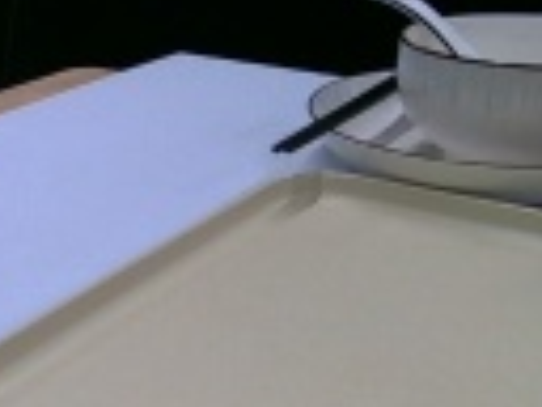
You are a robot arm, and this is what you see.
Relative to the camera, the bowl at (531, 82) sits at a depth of 44.2 centimeters.
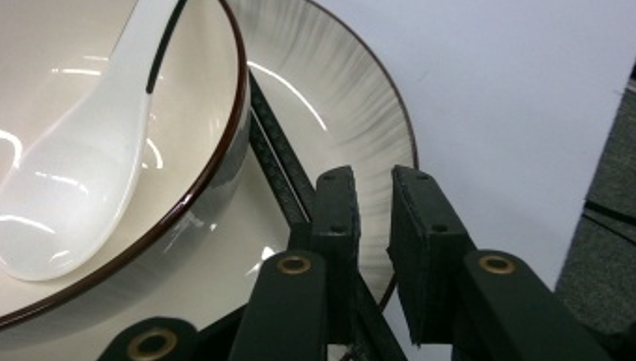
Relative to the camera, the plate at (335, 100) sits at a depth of 16.6 centimeters.
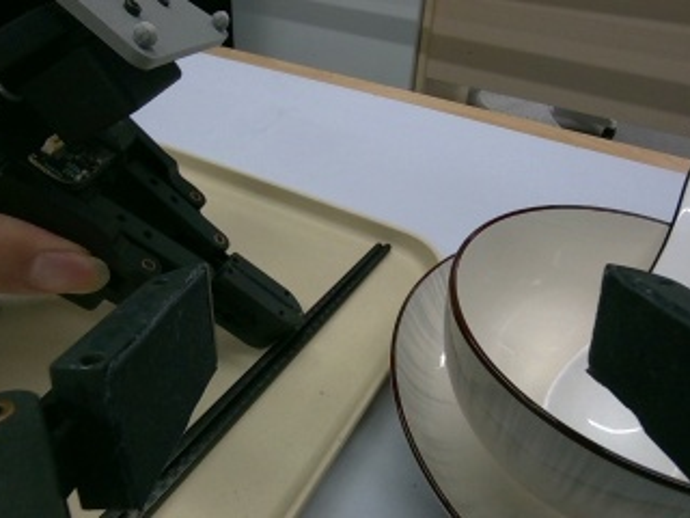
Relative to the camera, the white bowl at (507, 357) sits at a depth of 16.6 centimeters.
